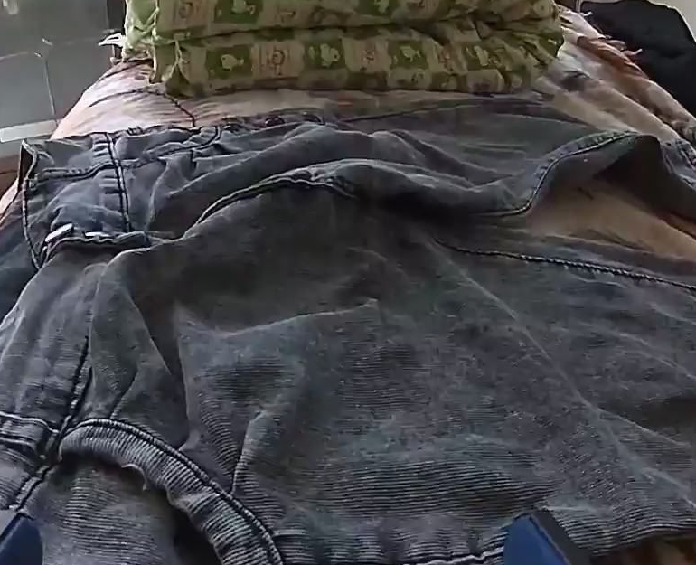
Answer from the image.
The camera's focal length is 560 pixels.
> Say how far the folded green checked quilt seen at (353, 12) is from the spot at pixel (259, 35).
0.096 m
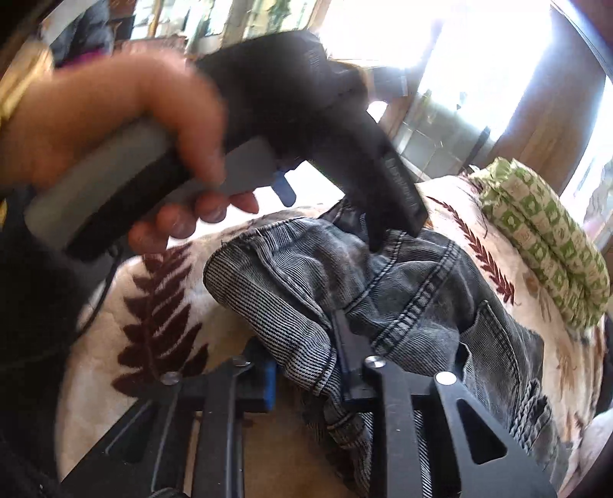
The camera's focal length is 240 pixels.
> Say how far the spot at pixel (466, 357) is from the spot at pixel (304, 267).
0.135 m
